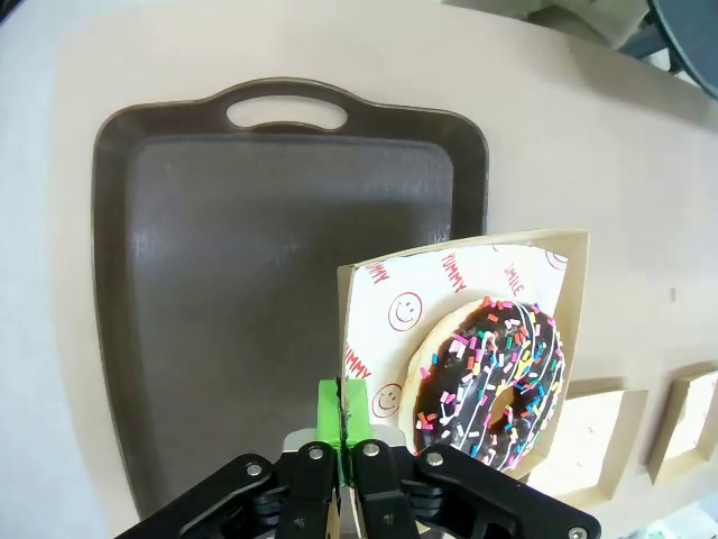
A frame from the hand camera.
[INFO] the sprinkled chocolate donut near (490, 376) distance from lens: 16.0 cm
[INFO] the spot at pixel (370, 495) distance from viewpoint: 8.1 cm
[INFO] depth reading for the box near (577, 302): 19.6 cm
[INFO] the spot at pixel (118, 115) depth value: 25.5 cm
